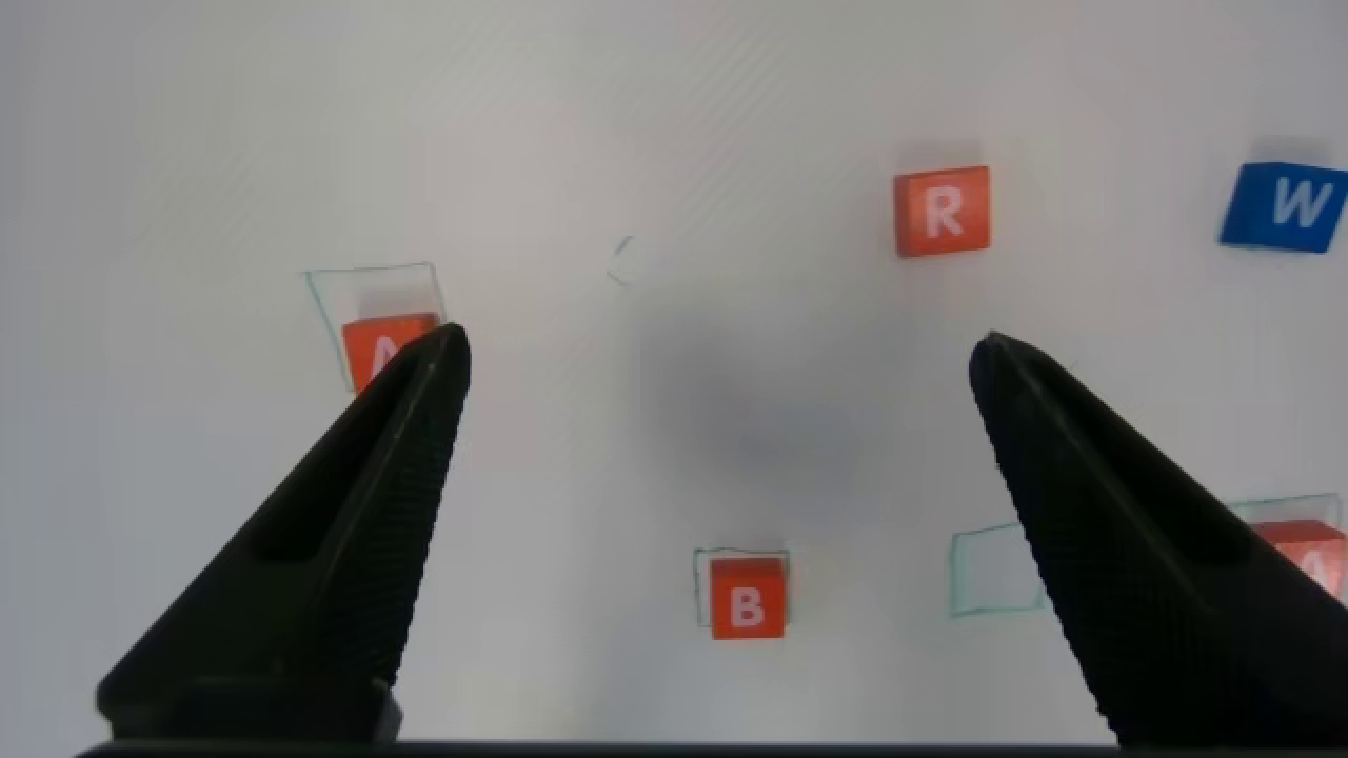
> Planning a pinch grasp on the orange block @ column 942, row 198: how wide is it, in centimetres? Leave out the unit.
3.2
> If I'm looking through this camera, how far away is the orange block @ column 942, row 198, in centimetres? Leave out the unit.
23.9
